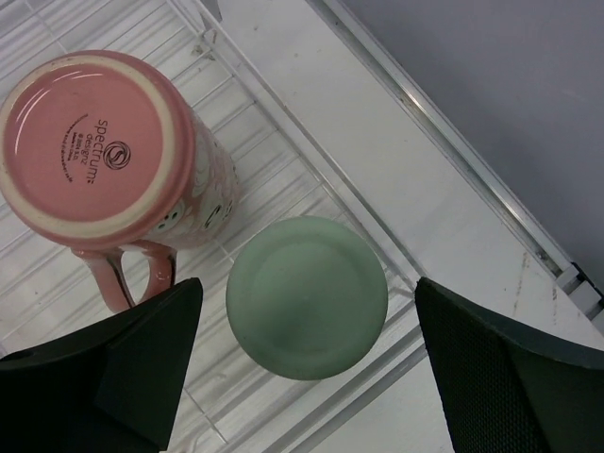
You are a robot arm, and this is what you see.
Q: In this frame rotated by 180 degrees, is the pale pink cup at x=111, y=169 to the right or left of the light green cup at x=307, y=288?
A: right
Q: If the photo is cropped starting at the lower edge, would the light green cup at x=307, y=288 be removed before the pale pink cup at x=111, y=169?
A: yes
Q: After a left-right flip of the image, is the light green cup at x=307, y=288 to the left or right of the pale pink cup at x=111, y=169?
A: left
